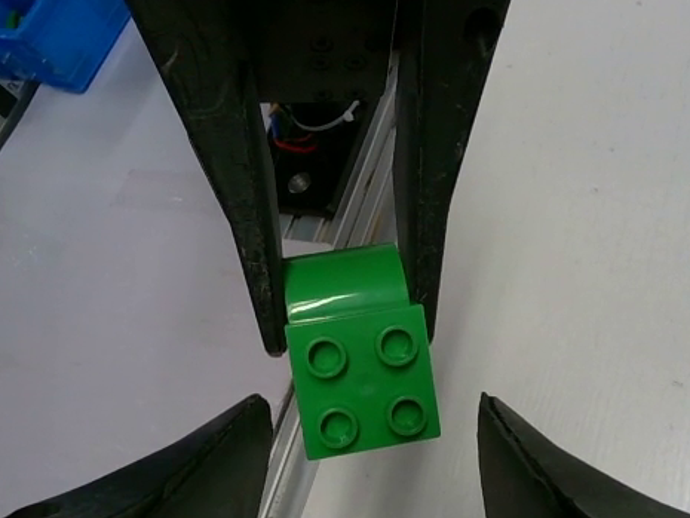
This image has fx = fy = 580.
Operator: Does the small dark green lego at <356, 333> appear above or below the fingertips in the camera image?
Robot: In the camera image, the small dark green lego at <356, 333> is above the fingertips.
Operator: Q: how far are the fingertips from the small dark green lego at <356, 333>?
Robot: Around 1.0 inches to the small dark green lego at <356, 333>.
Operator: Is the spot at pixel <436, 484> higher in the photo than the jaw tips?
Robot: No.
